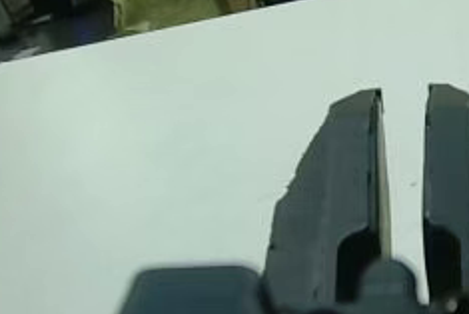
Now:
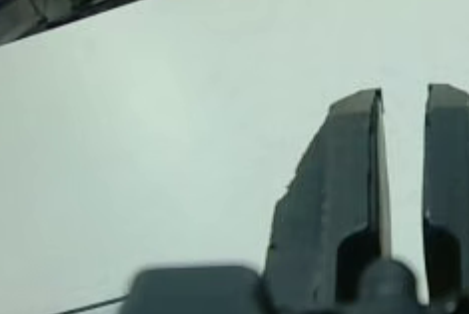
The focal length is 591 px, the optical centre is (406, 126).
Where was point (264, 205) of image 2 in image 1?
hidden
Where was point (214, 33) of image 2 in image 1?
[173, 91]
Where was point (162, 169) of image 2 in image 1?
[113, 239]
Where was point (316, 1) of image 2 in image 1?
[280, 69]
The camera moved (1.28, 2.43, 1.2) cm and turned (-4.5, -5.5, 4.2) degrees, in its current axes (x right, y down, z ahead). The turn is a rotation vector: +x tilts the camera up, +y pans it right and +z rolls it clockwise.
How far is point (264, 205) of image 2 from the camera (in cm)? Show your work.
Match in image 1: hidden, so can't triangulate
Estimated depth ~ 29.5 cm
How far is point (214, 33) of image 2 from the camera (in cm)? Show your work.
Match in image 1: (173, 91)
Lens distortion: small
With the camera's turn undone = (173, 91) rotated by (4.5, 5.5, -4.2) degrees = (232, 61)
Disparity in y = 61 - 33 = 28 px
Pixels from centre = 61 - 126 = -65 px
Depth = (focal length * move down - pixels from centre * move ahead) / disparity = (591 * 2.43 - (-65) * 1.2) / 28 = (1436.13 - (-78)) / 28 = 1514.13 / 28 = 54.1 cm
